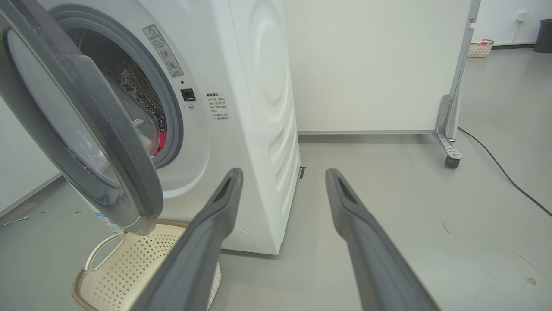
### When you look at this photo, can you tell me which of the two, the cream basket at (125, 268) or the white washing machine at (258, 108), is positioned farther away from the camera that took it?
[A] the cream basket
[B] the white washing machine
[A]

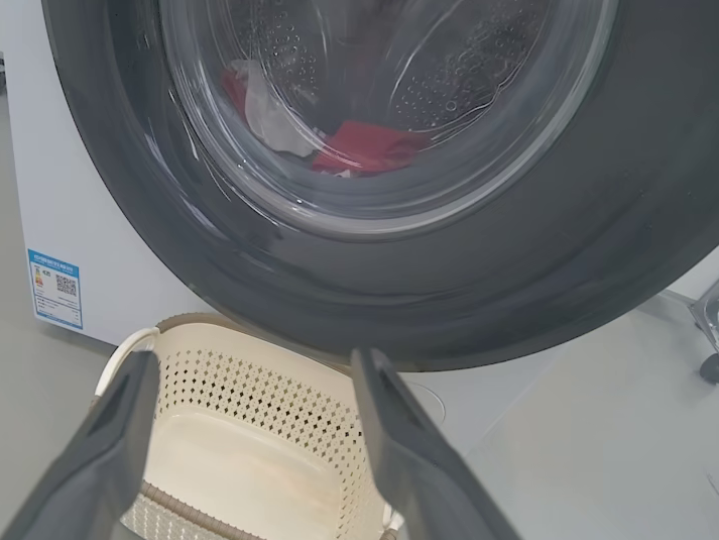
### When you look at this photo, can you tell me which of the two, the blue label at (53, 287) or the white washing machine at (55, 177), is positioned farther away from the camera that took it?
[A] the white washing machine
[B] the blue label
[B]

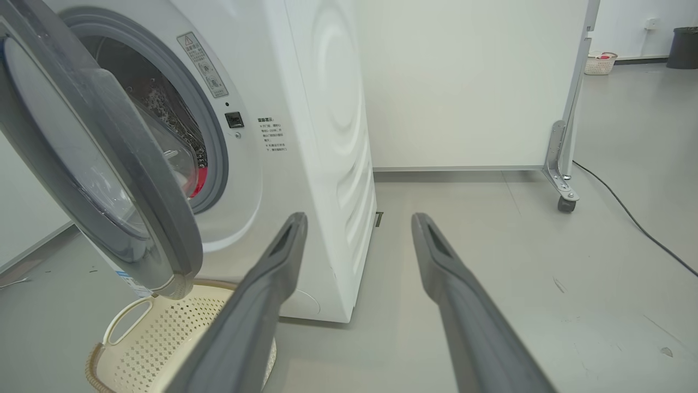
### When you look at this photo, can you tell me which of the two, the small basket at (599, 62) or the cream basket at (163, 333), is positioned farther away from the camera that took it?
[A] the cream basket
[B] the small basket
[B]

